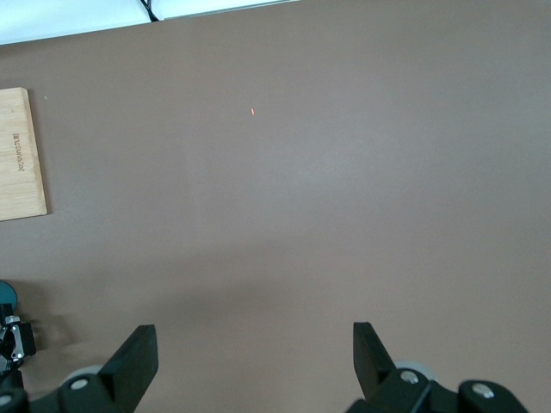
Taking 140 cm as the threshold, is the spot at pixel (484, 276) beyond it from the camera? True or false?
false
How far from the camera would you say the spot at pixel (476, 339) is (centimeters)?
Estimated at 62.7 cm.
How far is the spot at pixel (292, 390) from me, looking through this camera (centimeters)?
About 63.2 cm.
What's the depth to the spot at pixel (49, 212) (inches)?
The depth is 24.6 in.
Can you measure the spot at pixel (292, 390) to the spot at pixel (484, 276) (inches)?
Straight line: 16.7 in.
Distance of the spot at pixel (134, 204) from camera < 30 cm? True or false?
false
